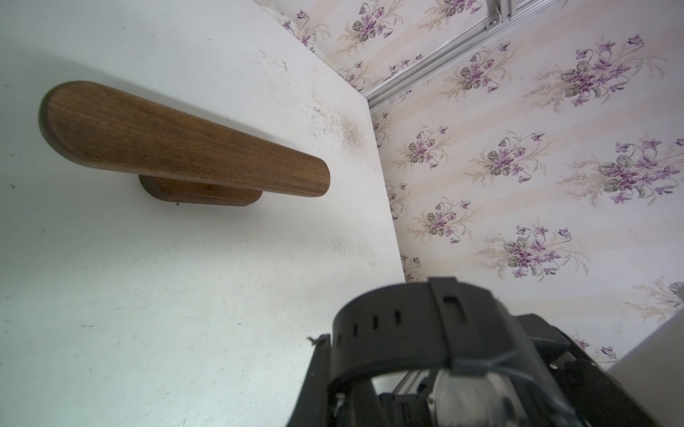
- What is the distance between the camera and pixel column 538, row 231? No need to be exact. Answer in a sentence.
- The camera sees pixel column 538, row 231 at a depth of 22 in.
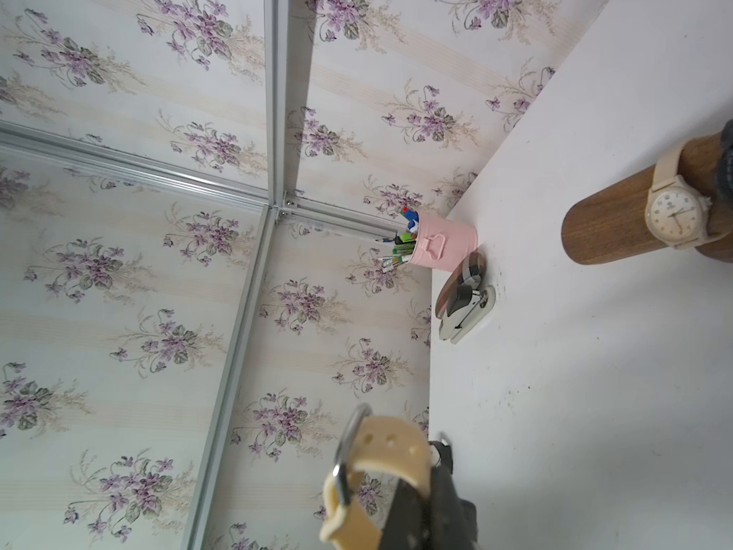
- What is the distance between the camera and pixel column 444, row 224? No need to be exact. Answer in a sentence.
- The camera sees pixel column 444, row 224 at a depth of 24 in.
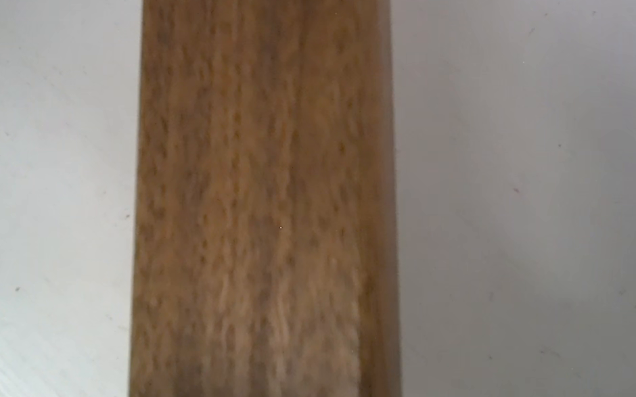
- What is the distance between the camera and pixel column 174, row 306? No need to be exact. Answer in a sentence.
- The camera sees pixel column 174, row 306 at a depth of 3 in.
